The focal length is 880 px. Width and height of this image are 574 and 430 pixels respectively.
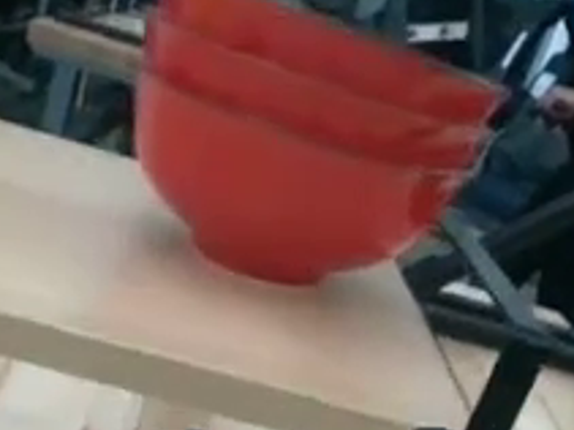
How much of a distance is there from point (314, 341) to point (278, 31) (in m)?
0.09

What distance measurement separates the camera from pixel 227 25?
247 mm

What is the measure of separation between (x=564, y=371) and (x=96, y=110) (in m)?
2.08

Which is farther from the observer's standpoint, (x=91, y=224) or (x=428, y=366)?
(x=91, y=224)

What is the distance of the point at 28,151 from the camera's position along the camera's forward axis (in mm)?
355

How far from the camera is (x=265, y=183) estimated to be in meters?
0.26

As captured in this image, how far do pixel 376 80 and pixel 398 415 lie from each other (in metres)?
0.09

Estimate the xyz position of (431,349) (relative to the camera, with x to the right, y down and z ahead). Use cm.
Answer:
(4.6, 4.3, 28.1)

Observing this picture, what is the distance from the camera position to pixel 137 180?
1.190 ft

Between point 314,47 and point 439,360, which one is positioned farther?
point 439,360

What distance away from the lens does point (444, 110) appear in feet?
0.85

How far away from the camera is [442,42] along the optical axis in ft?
1.93

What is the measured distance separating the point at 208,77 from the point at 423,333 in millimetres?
110

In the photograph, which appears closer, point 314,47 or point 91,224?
point 314,47

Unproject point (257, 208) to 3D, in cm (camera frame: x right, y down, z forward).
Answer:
(-0.9, -0.2, 26.4)

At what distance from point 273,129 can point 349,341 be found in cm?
6.7

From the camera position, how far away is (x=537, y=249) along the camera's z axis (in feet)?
2.87

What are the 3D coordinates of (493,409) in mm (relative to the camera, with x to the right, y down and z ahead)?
(52, 49, 220)

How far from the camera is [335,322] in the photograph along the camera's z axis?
0.28 meters

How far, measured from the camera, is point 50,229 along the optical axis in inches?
10.77

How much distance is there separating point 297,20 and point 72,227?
99 mm
